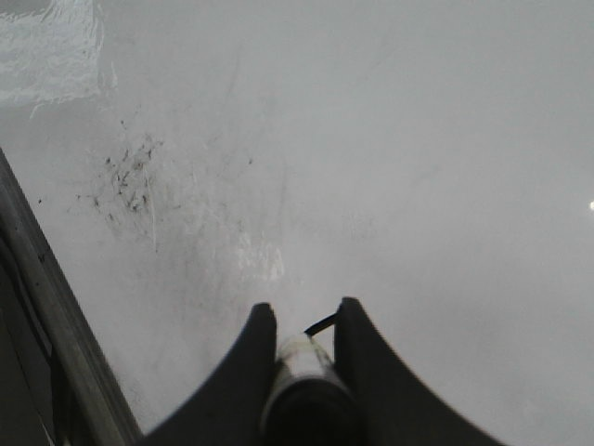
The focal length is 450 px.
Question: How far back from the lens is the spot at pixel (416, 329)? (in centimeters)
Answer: 18.0 centimeters.

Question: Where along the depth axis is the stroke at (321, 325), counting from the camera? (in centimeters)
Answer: 9.7 centimeters.

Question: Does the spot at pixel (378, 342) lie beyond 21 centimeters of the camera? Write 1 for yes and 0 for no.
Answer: 0

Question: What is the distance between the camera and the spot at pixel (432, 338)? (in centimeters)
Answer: 17.7 centimeters.

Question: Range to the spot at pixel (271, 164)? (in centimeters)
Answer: 23.5 centimeters.

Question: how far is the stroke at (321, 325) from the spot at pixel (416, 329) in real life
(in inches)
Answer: 3.7 inches.

